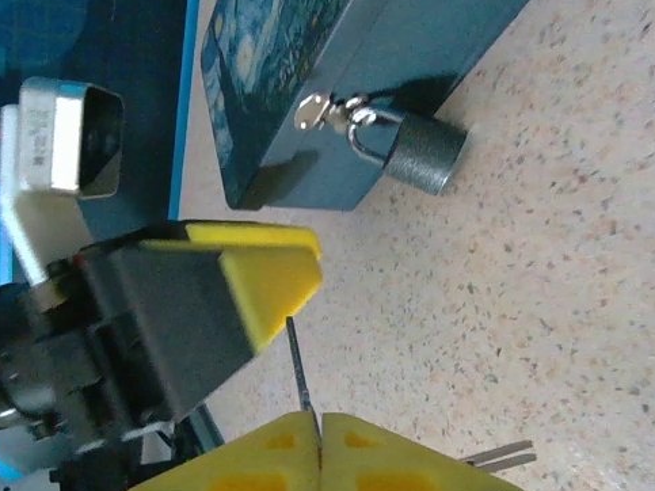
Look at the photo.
Q: Guess how far the dark blue swirl-patterned box located at <341, 22> is from the lens. (Use 'missing' if it's out of view.)
A: about 7.5 inches
Q: Estimate, in the real 3D scene, the distance from the padlock located at <421, 155> to the spot at <454, 381>. (Use 'missing' if it's out of view.)
A: about 4.0 inches
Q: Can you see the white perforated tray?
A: nope
